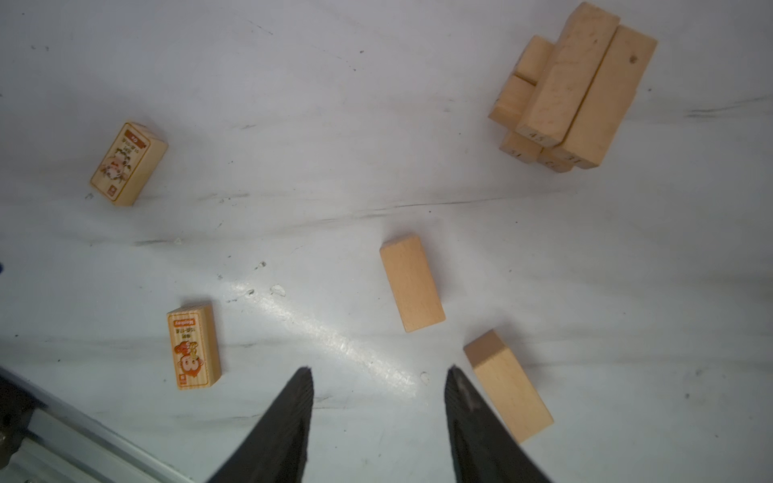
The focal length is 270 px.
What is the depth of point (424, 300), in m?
0.187
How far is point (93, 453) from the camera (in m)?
0.246
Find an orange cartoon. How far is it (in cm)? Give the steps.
Position in the image: (191, 363)
Edges: (183, 341), (196, 376)
Size in pixels = √((196 − 183)² + (376 − 341)²) = 37 px
Actual size ≈ 2.8 cm
Depth = focal length × actual size ÷ size in pixels = 270 × 2.8 ÷ 37 = 20.4 cm
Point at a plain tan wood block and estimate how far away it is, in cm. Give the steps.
Position in the image: (592, 24)
Edges: (546, 64), (589, 85)
Size in pixels = √((589 − 546)² + (85 − 64)²) = 48 px
Actual size ≈ 2.7 cm
Depth = focal length × actual size ÷ size in pixels = 270 × 2.7 ÷ 48 = 15.2 cm
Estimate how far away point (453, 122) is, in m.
0.210
